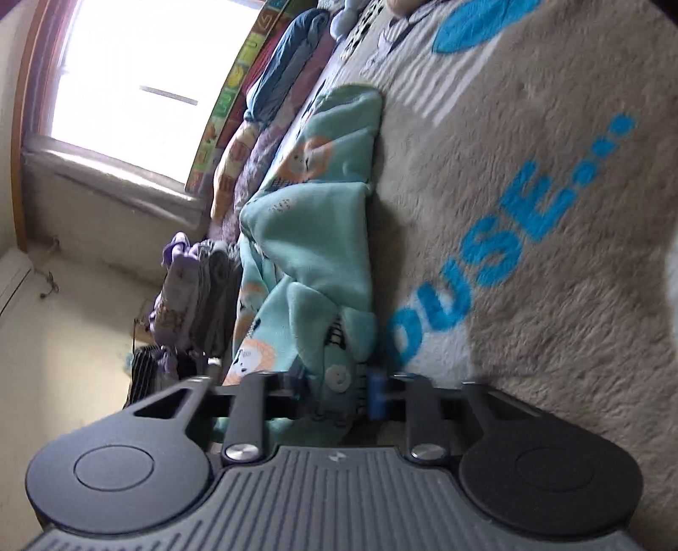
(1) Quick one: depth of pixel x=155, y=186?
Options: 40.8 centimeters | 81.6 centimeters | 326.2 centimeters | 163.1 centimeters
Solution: 163.1 centimeters
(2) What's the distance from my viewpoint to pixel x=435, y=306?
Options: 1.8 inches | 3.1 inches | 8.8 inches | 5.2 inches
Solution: 5.2 inches
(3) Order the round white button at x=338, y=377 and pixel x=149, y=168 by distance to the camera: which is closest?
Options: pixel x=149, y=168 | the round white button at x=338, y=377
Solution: the round white button at x=338, y=377
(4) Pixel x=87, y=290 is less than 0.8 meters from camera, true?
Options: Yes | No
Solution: No
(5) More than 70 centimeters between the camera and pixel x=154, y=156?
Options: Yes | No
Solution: Yes
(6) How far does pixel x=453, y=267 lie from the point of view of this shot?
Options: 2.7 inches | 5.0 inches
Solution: 5.0 inches
